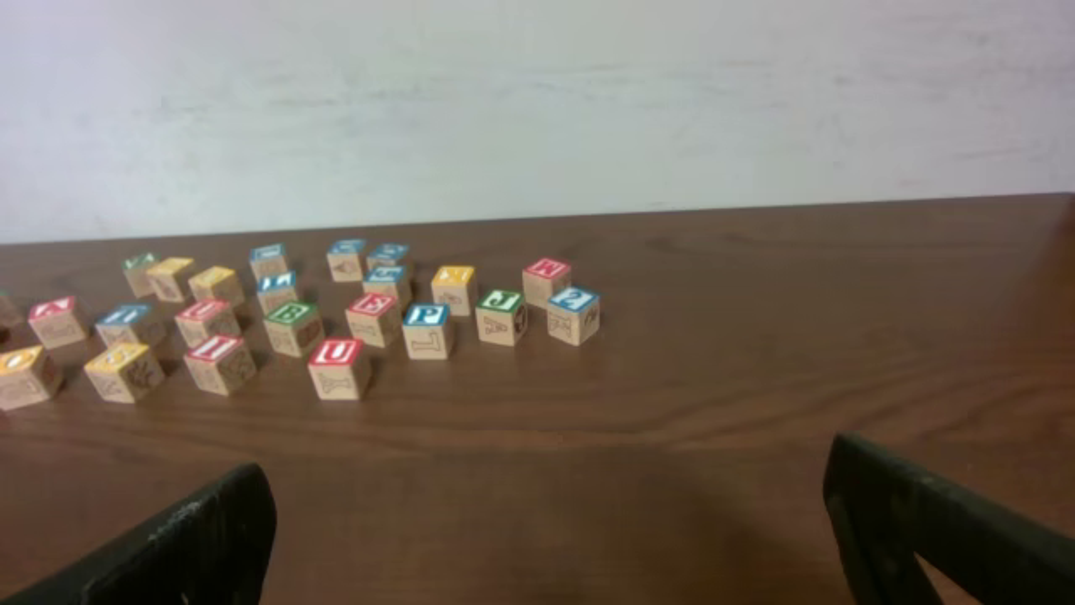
Operator: I'd like to know the width of the block at pixel <341, 370>.
(a) 39 mm
(b) 69 mm
Robot: (a)
Operator: What distance is the block at pixel <341, 370> from the camera at?
(a) 360 mm
(b) 549 mm
Robot: (a)
